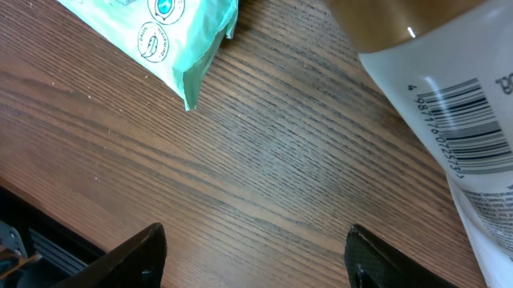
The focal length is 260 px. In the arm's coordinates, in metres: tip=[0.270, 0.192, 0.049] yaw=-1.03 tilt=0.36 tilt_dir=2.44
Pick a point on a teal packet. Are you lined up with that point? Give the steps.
Teal packet: at (168, 32)
Spot straight below the gripper: (290, 155)
Error right in the picture ≈ -0.042 m
Error up in the picture ≈ 0.065 m
Picture right, in the arm's axes = (cos(yaw), sin(yaw)) = (cos(-1.03), sin(-1.03)) = (0.515, -0.857)
Picture up, in the arm's axes = (-sin(yaw), cos(yaw)) = (0.857, 0.515)
Move = error right · picture right + error up · picture up = -0.042 · (0.515, -0.857) + 0.065 · (0.857, 0.515) = (0.034, 0.069) m
Goal = tip + move = (0.270, 0.192) + (0.034, 0.069) = (0.304, 0.261) m
Distance to move = √(0.034² + 0.069²) = 0.077 m
Lined up (within 0.02 m)? 0.077 ≥ 0.02, so no
